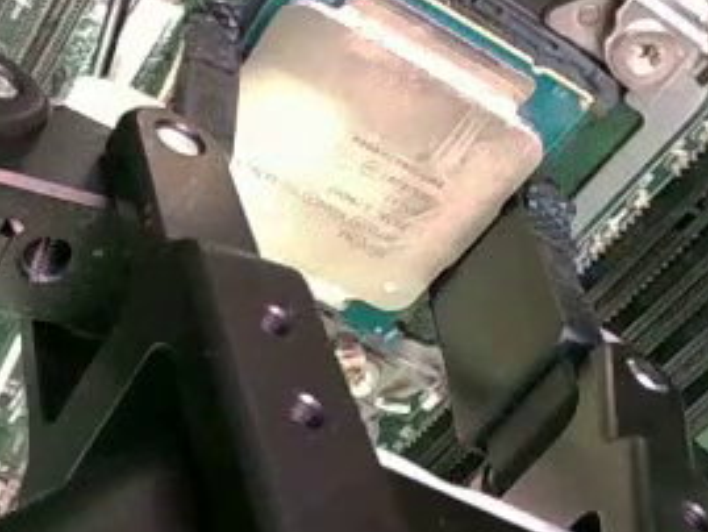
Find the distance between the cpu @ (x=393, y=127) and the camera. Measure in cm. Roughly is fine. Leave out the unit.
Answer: 14
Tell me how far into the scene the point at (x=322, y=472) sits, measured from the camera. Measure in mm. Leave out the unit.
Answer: 73
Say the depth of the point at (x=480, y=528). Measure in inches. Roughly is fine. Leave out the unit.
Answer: 4
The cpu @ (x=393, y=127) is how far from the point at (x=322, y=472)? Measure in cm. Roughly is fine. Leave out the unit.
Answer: 8
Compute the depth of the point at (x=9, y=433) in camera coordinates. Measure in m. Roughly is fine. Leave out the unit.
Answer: 0.19
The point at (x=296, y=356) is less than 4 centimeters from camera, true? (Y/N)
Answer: N
